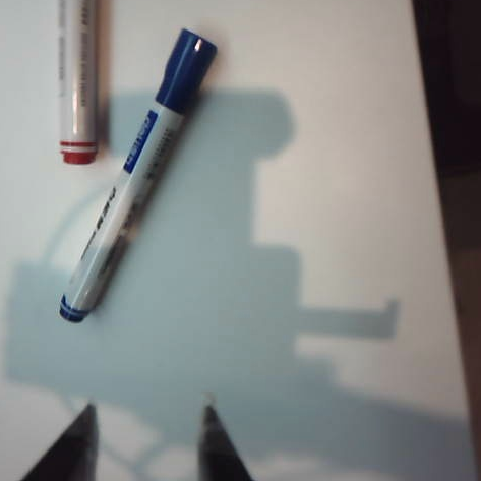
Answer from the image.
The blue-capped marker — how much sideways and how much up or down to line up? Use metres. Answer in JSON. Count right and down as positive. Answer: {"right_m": -0.019, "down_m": -0.003}
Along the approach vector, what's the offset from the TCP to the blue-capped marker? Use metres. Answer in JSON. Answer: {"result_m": 0.127}
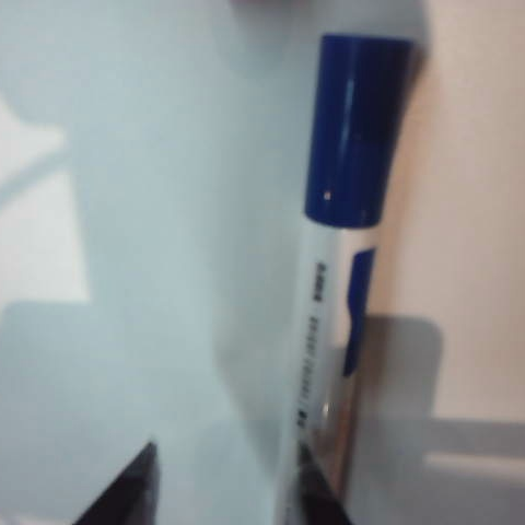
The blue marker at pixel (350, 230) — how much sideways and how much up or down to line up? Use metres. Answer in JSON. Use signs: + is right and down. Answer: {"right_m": 0.023, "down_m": -0.040}
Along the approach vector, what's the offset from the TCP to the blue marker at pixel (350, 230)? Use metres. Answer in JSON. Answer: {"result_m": 0.018}
